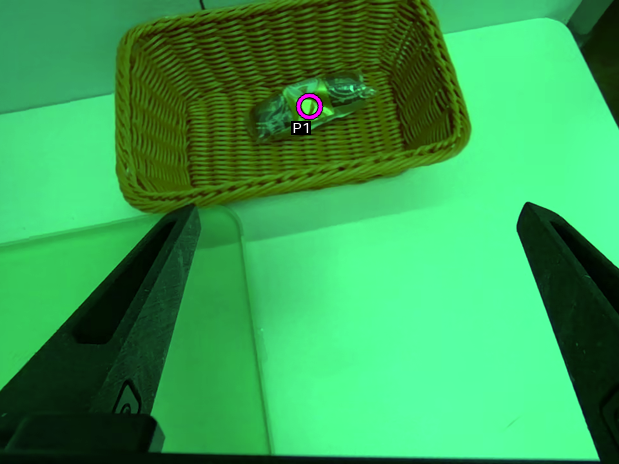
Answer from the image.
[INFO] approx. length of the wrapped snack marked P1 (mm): 120
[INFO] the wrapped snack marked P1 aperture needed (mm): 47
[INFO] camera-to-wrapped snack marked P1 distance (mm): 420
